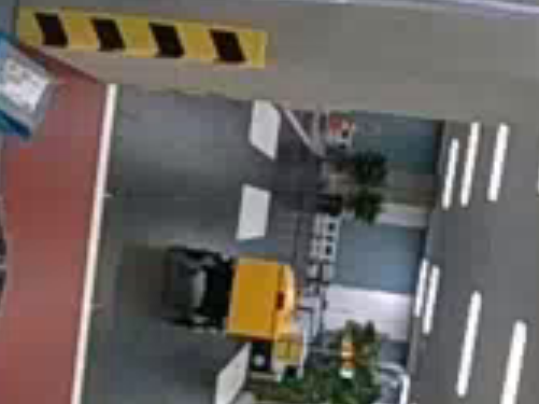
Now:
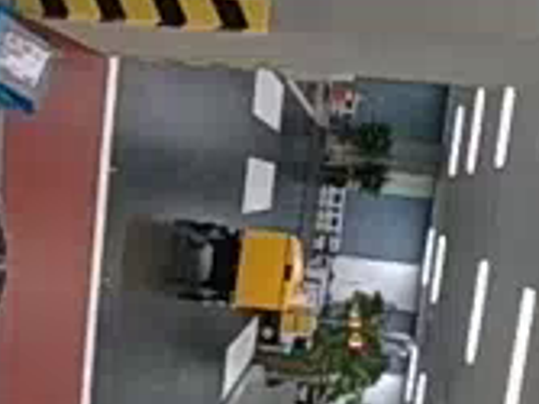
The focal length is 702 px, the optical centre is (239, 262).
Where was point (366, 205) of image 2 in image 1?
[360, 234]
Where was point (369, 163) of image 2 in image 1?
[364, 192]
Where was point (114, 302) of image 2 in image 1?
[105, 327]
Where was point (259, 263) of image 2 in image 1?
[252, 290]
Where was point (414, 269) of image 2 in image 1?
[407, 300]
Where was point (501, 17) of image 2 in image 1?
[494, 58]
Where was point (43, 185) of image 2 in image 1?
[37, 210]
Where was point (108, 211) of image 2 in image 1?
[101, 237]
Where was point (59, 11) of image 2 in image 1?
[59, 39]
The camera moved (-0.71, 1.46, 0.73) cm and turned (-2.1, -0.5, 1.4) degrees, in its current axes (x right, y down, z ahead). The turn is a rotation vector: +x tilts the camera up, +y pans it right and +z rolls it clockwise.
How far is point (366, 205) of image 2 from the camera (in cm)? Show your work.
Same point in image 1: (360, 234)
Lens distortion: small
Corrected for the turn = (360, 234) rotated by (2.1, 0.5, -1.4) degrees = (366, 205)
Disparity in x = 366 − 366 = 0 px, too small to triangulate
Depth ≈ 1534.3 cm
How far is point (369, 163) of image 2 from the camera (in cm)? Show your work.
Same point in image 1: (364, 192)
Lens distortion: small
Corrected for the turn = (364, 192) rotated by (2.1, 0.5, -1.4) degrees = (369, 163)
Disparity in x = 369 − 369 = 0 px, too small to triangulate
Depth ≈ 1513.3 cm
